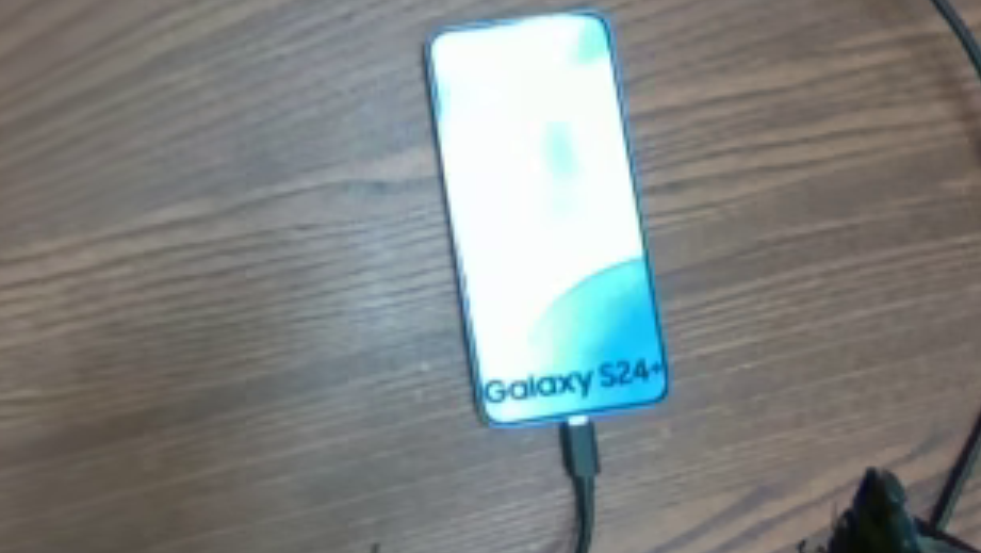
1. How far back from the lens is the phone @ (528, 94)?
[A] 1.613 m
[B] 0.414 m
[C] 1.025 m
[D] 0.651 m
B
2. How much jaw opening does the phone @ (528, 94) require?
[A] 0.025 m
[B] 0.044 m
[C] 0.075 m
C
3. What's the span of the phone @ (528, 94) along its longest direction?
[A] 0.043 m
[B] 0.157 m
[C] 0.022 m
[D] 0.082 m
B
